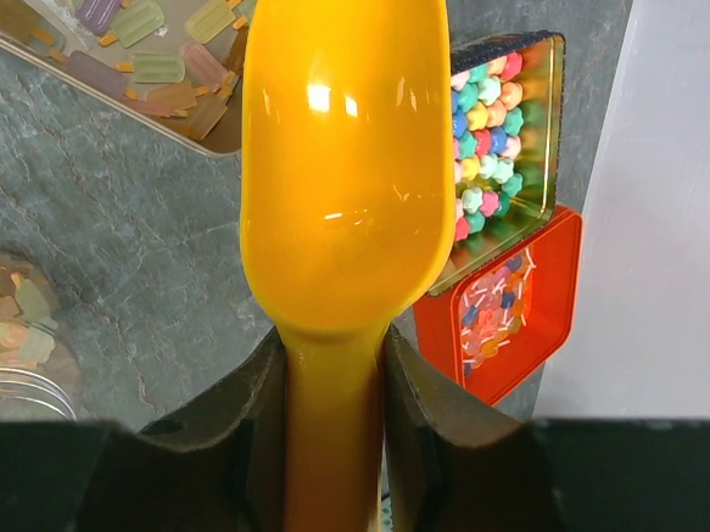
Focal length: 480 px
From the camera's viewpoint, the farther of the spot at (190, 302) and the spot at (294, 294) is the spot at (190, 302).
